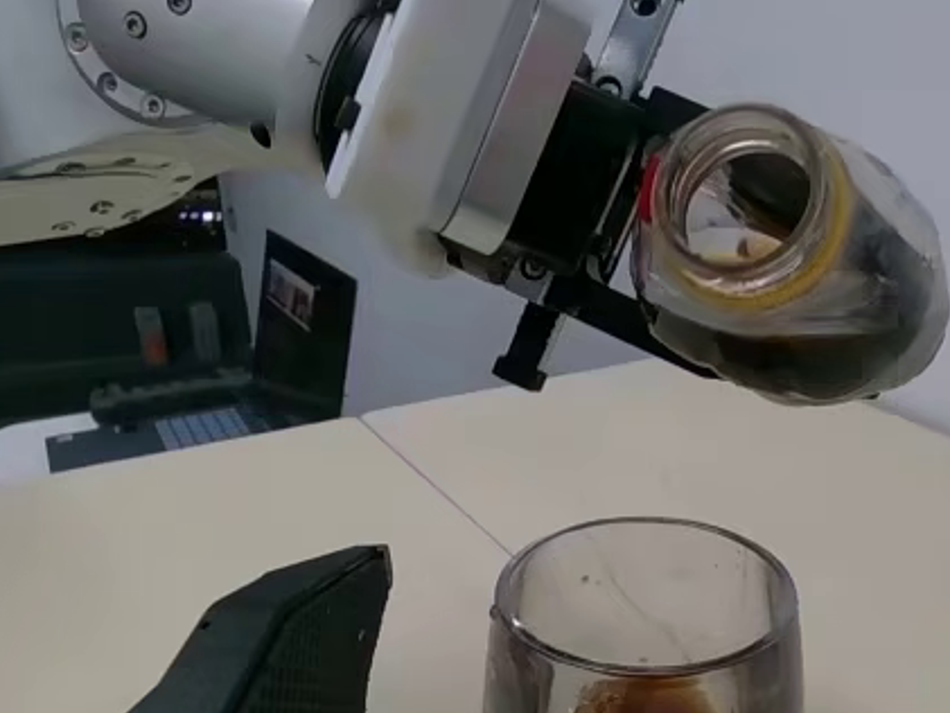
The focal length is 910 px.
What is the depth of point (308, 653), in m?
0.078
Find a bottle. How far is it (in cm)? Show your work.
Pixel: (736, 294)
Edge pixels: (733, 379), (847, 144)
Size in the image = √((847 - 733)² + (379 - 144)²) = 261 px
Real size ≈ 4.4 cm
Depth = focal length · real size / size in the image = 910 · 4.4 / 261 = 15.3 cm
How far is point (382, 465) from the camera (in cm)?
65.8
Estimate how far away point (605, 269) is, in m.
0.198
